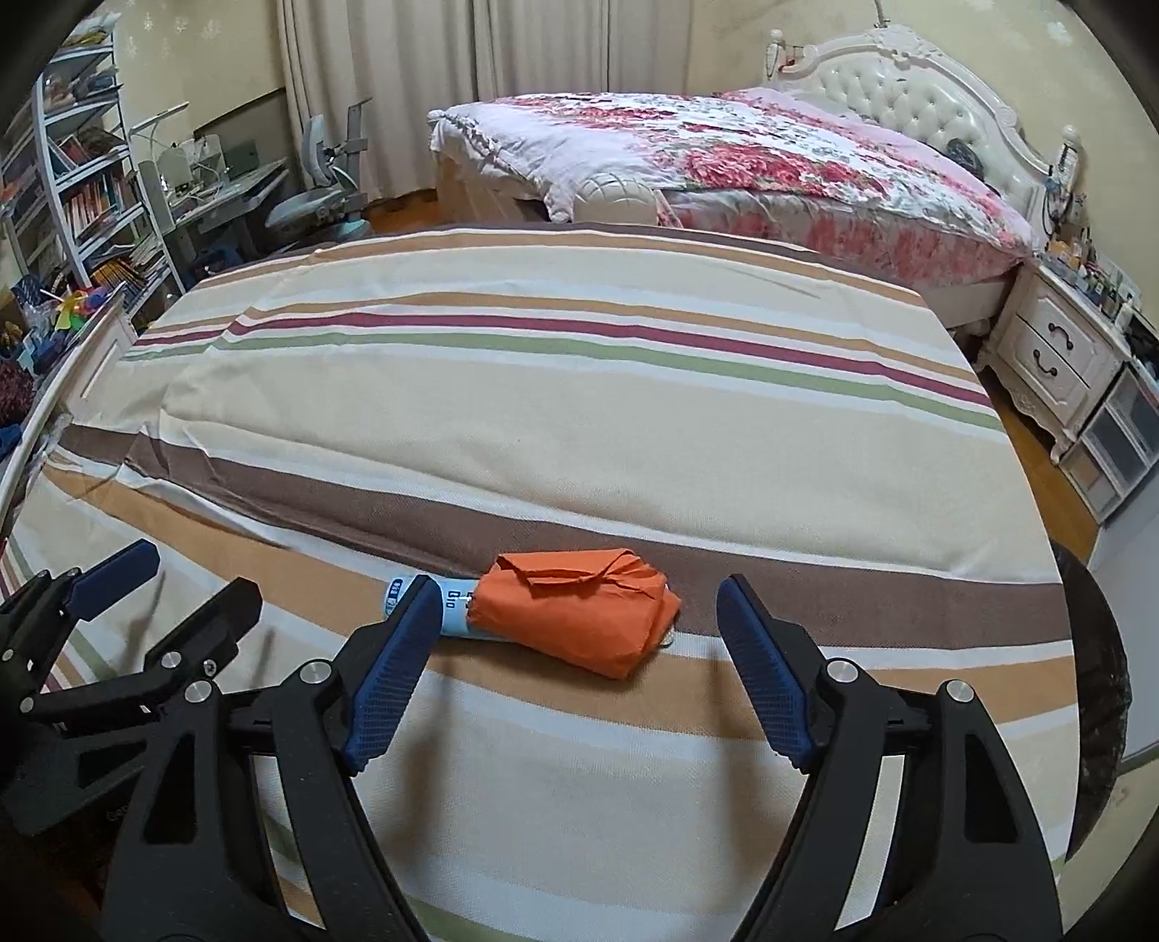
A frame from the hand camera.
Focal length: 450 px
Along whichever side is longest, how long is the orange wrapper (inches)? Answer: approx. 2.1 in
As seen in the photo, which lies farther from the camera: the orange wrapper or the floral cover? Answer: the floral cover
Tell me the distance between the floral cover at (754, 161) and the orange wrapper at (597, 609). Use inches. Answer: approx. 26.2 in
